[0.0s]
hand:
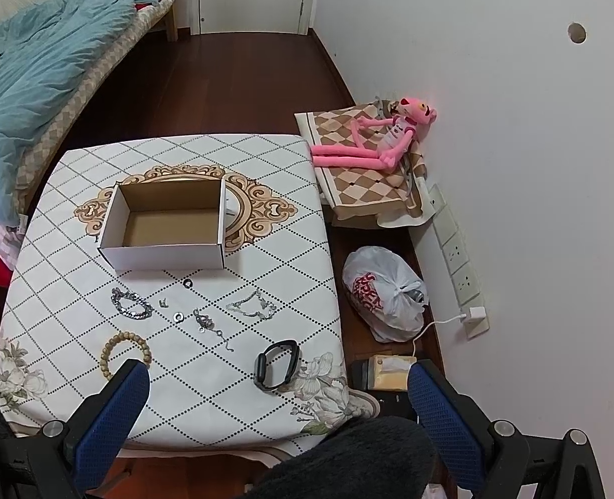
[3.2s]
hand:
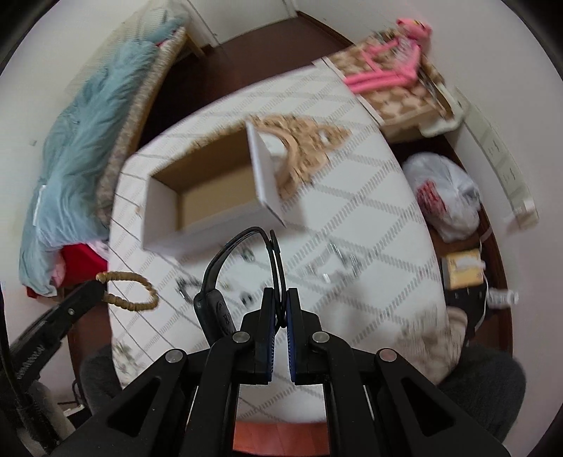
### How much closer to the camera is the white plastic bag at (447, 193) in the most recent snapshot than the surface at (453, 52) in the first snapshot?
22.9 cm

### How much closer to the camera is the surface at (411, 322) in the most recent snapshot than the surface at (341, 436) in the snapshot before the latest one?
14.8 cm

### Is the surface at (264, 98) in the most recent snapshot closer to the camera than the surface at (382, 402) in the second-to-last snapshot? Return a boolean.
true

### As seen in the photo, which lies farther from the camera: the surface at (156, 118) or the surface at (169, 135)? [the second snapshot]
the surface at (156, 118)

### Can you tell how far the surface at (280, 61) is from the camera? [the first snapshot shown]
about 176.7 cm

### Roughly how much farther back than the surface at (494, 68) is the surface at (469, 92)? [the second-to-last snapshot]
about 11.3 cm

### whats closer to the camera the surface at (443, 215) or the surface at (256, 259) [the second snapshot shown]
the surface at (256, 259)

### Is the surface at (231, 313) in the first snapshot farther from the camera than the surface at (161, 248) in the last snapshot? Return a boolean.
true

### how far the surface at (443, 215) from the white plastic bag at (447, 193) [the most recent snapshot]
about 5.8 cm

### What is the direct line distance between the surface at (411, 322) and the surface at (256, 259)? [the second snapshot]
about 19.4 cm

